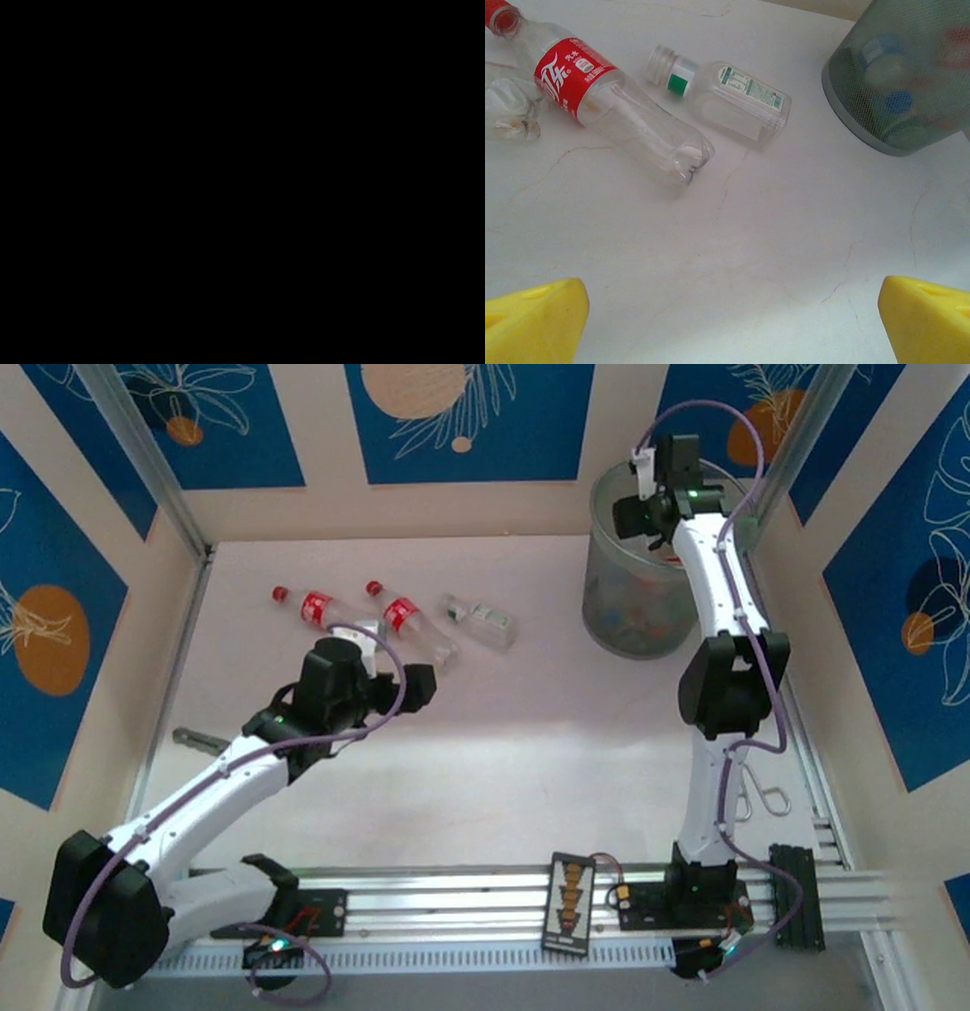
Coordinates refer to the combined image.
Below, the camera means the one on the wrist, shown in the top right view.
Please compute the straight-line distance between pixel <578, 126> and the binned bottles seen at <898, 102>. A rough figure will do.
The distance separating pixel <578, 126> and the binned bottles seen at <898, 102> is roughly 38 cm.
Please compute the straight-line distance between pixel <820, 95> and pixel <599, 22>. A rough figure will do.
The distance separating pixel <820, 95> and pixel <599, 22> is roughly 32 cm.
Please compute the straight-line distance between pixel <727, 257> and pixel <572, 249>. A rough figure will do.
The distance separating pixel <727, 257> and pixel <572, 249> is roughly 14 cm.
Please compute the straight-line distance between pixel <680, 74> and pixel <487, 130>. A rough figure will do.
The distance separating pixel <680, 74> and pixel <487, 130> is roughly 18 cm.
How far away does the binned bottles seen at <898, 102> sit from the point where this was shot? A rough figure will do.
The camera's distance to the binned bottles seen at <898, 102> comes out to 38 cm.
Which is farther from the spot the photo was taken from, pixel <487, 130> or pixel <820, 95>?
Out of pixel <487, 130> and pixel <820, 95>, the one further from the camera is pixel <820, 95>.
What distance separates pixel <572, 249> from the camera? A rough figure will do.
The distance from the camera to pixel <572, 249> is 24 cm.
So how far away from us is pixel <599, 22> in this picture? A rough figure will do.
Pixel <599, 22> lies at roughly 36 cm from the camera.
